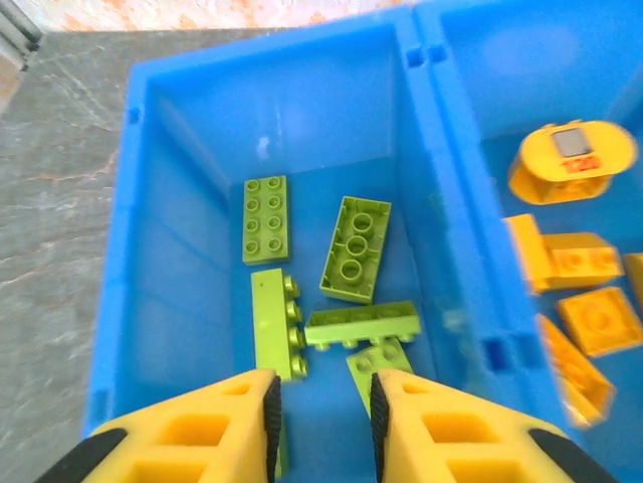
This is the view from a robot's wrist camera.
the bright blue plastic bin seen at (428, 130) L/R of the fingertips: right
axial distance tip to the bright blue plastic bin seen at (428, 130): 10.1 cm
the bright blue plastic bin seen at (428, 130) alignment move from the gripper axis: right: 4.3 cm / up: 4.1 cm
